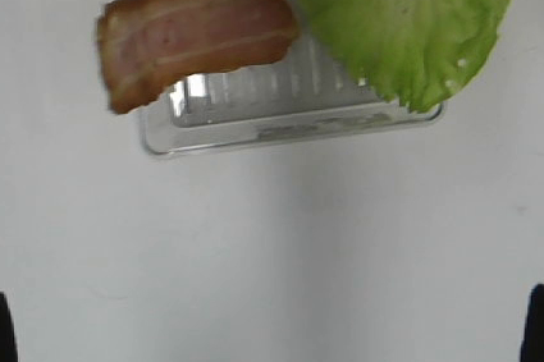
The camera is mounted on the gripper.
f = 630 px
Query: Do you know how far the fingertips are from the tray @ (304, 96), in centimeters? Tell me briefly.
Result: Approximately 20.7 cm.
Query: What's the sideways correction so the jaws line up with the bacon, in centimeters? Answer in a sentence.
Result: My estimate is 1.8 cm left.
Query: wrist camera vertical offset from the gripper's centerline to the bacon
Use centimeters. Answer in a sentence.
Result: Go 3.0 cm up.
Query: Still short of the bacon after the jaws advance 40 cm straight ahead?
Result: No
